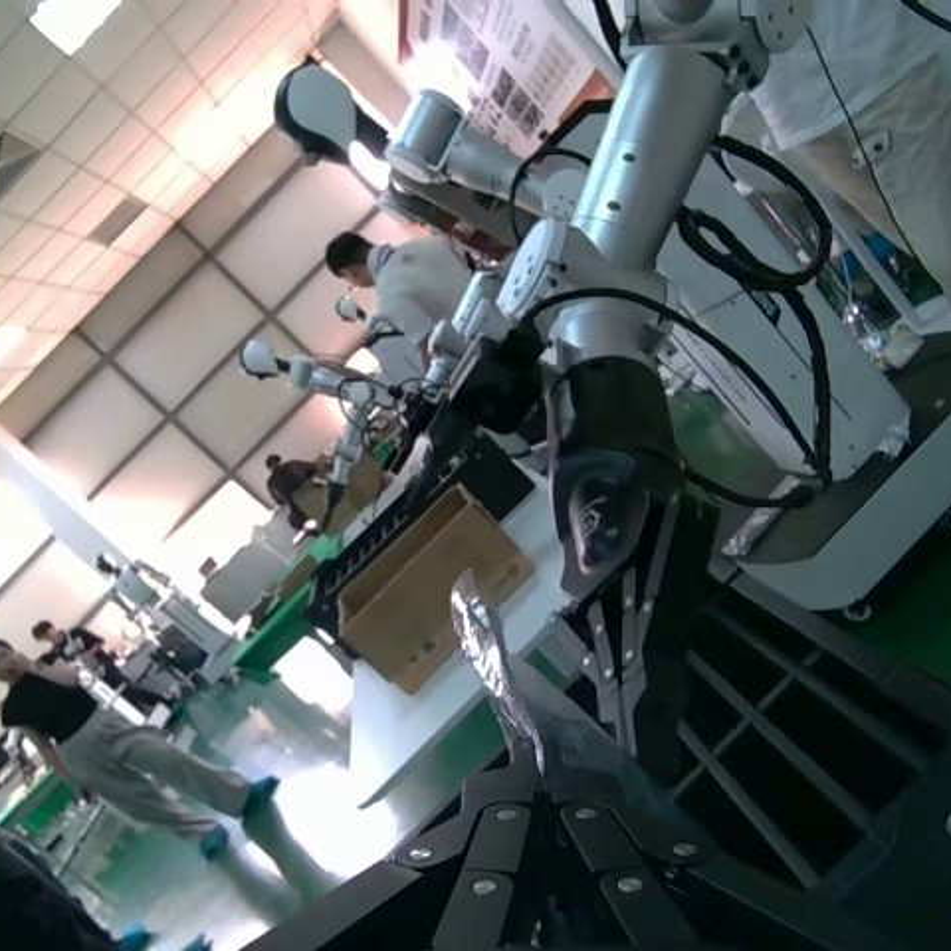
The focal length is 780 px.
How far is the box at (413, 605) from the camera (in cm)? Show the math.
True span ≈ 30.3 cm
Edges: (362, 657), (496, 524)
Span in pixels = √((496 − 362)² + (657 − 524)²) = 189 px
Distance from the camera = focal length × true span / span in pixels = 780 × 30.3 / 189 = 125.0 cm
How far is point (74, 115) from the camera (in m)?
4.603
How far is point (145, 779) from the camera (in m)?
3.540
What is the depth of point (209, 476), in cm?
678.2
